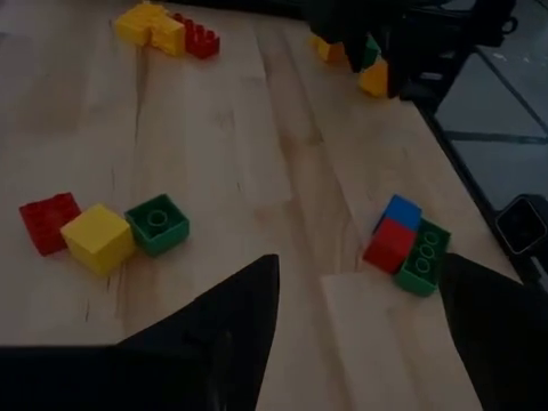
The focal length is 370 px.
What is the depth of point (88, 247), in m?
0.233
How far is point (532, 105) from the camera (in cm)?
277.1
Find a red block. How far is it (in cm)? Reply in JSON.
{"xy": [391, 244], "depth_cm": 29.7}
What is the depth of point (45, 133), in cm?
31.6
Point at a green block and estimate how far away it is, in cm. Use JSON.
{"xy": [158, 220], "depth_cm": 27.3}
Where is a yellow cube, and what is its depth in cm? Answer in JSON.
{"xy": [96, 234], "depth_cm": 23.9}
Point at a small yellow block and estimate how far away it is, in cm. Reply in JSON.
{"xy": [373, 78], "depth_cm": 47.7}
